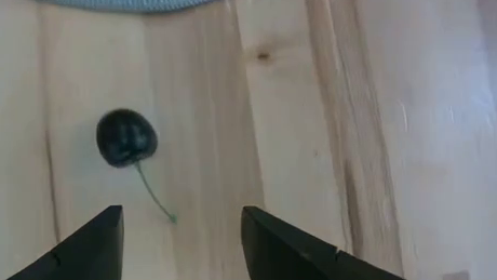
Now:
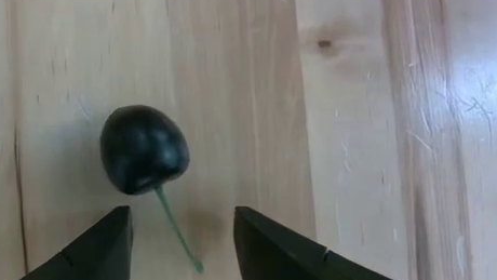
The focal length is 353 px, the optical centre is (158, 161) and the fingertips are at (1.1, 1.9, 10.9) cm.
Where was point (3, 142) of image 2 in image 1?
[39, 140]
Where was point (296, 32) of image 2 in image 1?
[241, 51]
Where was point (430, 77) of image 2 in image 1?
[350, 71]
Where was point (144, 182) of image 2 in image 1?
[123, 155]
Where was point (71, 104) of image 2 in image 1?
[82, 113]
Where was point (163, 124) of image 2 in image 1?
[138, 121]
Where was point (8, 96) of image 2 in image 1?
[41, 109]
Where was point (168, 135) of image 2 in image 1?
[141, 127]
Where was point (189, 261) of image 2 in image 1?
[166, 216]
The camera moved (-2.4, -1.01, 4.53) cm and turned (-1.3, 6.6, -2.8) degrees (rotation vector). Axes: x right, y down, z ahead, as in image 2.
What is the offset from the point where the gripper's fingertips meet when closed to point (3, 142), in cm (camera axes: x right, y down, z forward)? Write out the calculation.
In image 1: (39, 140)
Lens distortion: small
Without the rotation = (39, 140) rotated by (1.3, -6.6, 2.8) degrees = (-7, 124)
Shift in y = 124 - 142 = -18 px
Pixels from centre = 124 - 161 = -37 px
Depth = (focal length · move down - pixels from centre · move ahead) / shift = (353 · (-1.01) - (-37) · 4.53) / (-18) = (-356.53 - (-167.61)) / (-18) = -188.92 / (-18) = 10.5 cm
Right of the camera = (x - centre x) · depth / focal length = (3 - 158) · 10.5 / 353 = -4.6 cm
Down from the camera = (y - centre y) · depth / focal length = (142 - 161) · 10.5 / 353 = -0.6 cm
Offset = (right, down, depth) - fingertips = (-4.6, -0.6, 10.5) - (1.1, 1.9, 10.9) = (-5.7, -2.5, -0.4) cm
Would the fingertips close on that exact spot? no
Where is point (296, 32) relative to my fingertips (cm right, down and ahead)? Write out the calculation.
In image 1: (241, 51)
Lens distortion: small
Without the rotation = (241, 51) rotated by (1.3, -6.6, 2.8) degrees = (205, 48)
Shift in x = 205 - 296 = -91 px
Pixels from centre = 205 - 158 = 47 px
Depth = (focal length · move right - pixels from centre · move ahead) / shift = (353 · (-2.4) - 47 · 4.53) / (-91) = (-847.2 - 212.91) / (-91) = -1060.11 / (-91) = 11.6 cm
Right of the camera = (x - centre x) · depth / focal length = (296 - 158) · 11.6 / 353 = 4.5 cm
Down from the camera = (y - centre y) · depth / focal length = (32 - 161) · 11.6 / 353 = -4.2 cm
Offset = (right, down, depth) - fingertips = (4.5, -4.2, 11.6) - (1.1, 1.9, 10.9) = (3.4, -6.1, 0.7) cm
Would the fingertips close on that exact spot? no
